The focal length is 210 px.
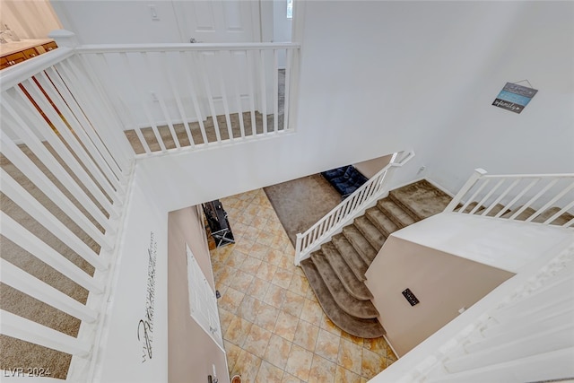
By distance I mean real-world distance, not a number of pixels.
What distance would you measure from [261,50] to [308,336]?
3.42 m

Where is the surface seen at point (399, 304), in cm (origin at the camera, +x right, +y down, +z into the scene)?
(141, 141, 259)

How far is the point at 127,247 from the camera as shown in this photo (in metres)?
1.02

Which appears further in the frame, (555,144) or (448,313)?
(555,144)

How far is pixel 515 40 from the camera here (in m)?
2.65

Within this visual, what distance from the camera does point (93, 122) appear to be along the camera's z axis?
1.20m

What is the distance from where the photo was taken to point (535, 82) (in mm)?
2562

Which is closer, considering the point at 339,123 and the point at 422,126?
the point at 339,123

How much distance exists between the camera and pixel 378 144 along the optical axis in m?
2.79

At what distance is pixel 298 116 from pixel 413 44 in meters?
1.39

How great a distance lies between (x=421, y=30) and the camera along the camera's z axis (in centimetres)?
203

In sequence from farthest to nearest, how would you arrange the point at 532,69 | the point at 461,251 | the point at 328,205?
the point at 328,205 > the point at 532,69 > the point at 461,251

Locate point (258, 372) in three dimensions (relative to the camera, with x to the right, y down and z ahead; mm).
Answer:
(-358, 2295, 2625)

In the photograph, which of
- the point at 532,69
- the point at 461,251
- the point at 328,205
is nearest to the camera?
the point at 461,251

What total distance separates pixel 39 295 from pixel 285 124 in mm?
1900

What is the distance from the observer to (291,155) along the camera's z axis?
2287mm

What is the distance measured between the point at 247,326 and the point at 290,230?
6.32 feet

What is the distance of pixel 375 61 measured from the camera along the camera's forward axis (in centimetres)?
204

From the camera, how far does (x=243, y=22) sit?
2.27 meters

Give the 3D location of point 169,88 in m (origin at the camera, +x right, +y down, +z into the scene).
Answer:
(-1.36, -1.19, 2.38)

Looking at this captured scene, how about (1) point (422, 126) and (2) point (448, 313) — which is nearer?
(2) point (448, 313)

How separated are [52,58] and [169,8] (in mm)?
1599

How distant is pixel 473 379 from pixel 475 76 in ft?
11.9
